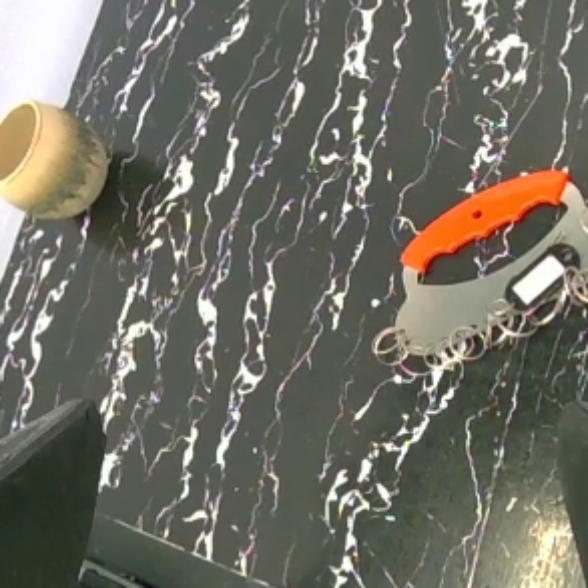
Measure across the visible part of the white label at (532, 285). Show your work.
Physical size ≈ 3.1 cm
Edge pixels: (518, 300), (557, 261)
Size in pixels = √((557 - 518)² + (300 - 261)²) = 55 px
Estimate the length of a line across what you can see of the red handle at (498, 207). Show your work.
Physical size ≈ 11.6 cm
Edge pixels: (401, 255), (567, 175)
Size in pixels = √((567 - 401)² + (255 - 175)²) = 184 px
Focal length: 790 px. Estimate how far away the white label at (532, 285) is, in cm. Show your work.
Depth = focal length · physical size / size in pixels = 790 · 3.1 / 55 = 44.5 cm
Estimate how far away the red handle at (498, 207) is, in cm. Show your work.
Depth = focal length · physical size / size in pixels = 790 · 11.6 / 184 = 49.8 cm
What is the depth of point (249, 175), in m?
0.641
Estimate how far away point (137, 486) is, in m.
0.606
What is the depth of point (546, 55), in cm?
50.9
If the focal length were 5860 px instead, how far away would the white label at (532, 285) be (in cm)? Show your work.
Depth = focal length · physical size / size in pixels = 5860 · 3.1 / 55 = 330.3 cm
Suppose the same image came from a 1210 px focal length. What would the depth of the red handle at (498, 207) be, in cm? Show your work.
Depth = focal length · physical size / size in pixels = 1210 · 11.6 / 184 = 76.3 cm
